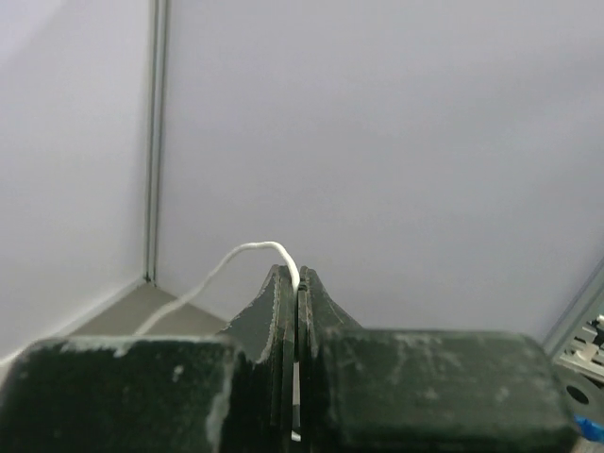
The spot at x=566, y=58 has a depth from the camera of 0.579 metres.
When the spot at x=515, y=359 and the spot at x=249, y=266 are compared by distance to the camera, the closer is the spot at x=515, y=359.
The photo places the spot at x=356, y=298 at a depth of 0.897 metres.
As far as I can tell, the spot at x=429, y=278 is 0.807 metres from the camera.
From the lens, the spot at x=482, y=138 is about 0.666 metres away.
The distance from the camera to the spot at x=589, y=363 is 1.149 metres.
